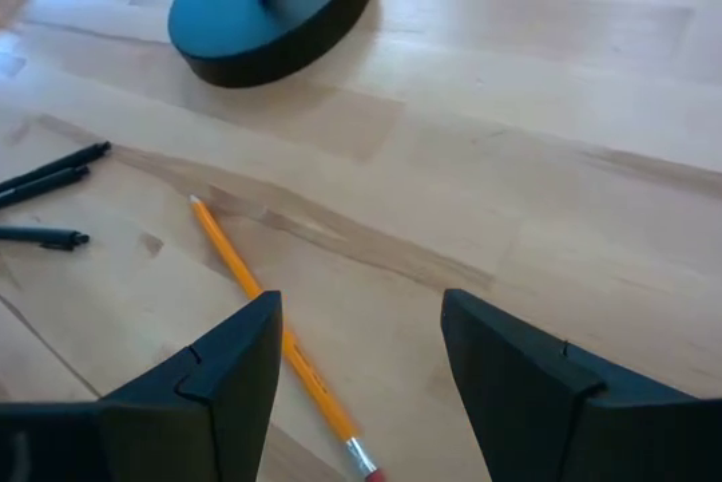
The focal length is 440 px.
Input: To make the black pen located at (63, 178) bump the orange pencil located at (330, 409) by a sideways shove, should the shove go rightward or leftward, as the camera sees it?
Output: rightward
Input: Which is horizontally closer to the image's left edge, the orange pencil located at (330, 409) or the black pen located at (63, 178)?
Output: the black pen
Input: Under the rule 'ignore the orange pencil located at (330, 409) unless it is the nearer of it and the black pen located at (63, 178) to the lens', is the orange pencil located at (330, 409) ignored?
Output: no
